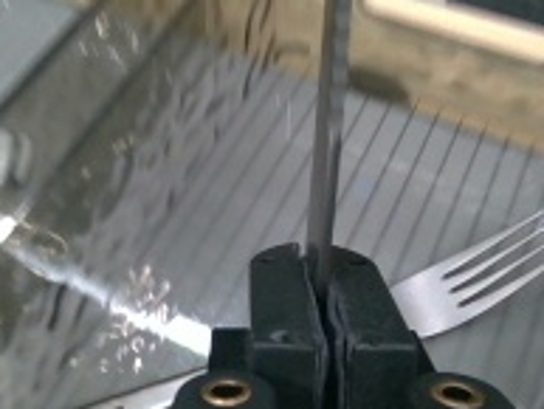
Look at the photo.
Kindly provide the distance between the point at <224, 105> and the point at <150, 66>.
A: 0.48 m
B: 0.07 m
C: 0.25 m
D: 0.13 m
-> B
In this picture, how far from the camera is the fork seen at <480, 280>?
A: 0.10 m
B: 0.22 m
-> B
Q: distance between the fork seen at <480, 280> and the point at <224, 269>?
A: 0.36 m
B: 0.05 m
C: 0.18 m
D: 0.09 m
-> D
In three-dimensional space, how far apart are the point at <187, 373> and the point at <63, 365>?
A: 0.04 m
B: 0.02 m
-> A
